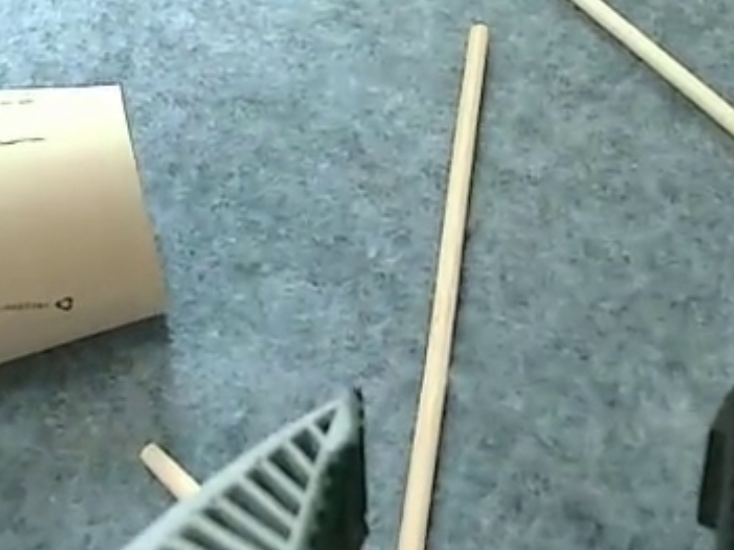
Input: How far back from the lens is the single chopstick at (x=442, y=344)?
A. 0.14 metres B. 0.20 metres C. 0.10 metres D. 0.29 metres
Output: B
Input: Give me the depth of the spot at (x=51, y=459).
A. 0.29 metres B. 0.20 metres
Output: B
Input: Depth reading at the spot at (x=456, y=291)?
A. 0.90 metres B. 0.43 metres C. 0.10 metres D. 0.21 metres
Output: D
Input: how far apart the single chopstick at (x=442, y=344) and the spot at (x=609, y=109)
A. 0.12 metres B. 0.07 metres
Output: B
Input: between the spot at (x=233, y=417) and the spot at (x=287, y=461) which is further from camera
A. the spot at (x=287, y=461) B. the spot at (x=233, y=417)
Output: B
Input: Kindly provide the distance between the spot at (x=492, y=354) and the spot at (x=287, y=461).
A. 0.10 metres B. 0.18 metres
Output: A
